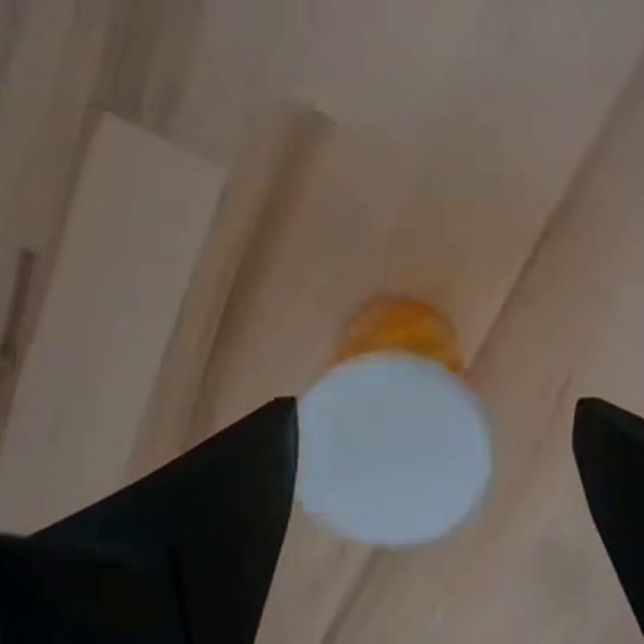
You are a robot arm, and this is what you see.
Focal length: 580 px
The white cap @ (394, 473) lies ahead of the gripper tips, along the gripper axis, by 1.1 centimeters.
